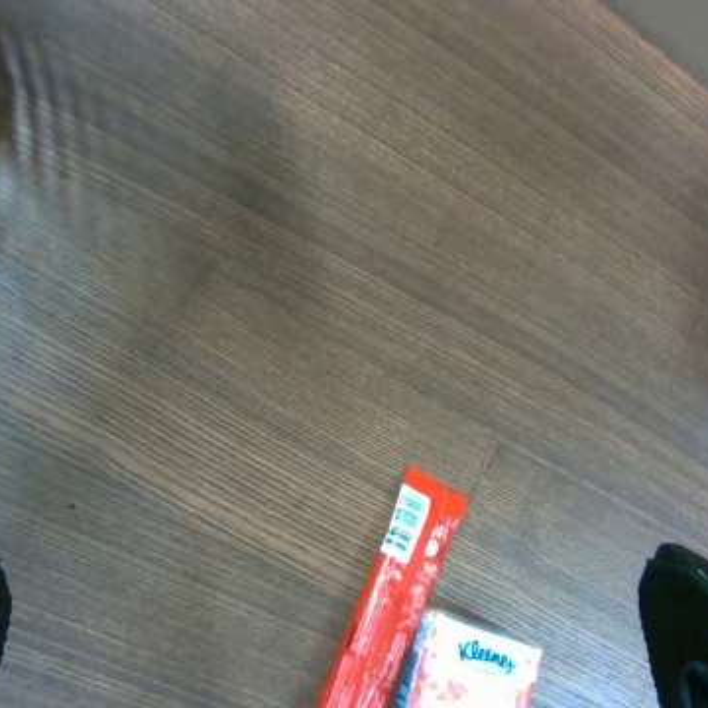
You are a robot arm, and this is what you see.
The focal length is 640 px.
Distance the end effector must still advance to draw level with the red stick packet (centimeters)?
17
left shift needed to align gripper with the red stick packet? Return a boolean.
false
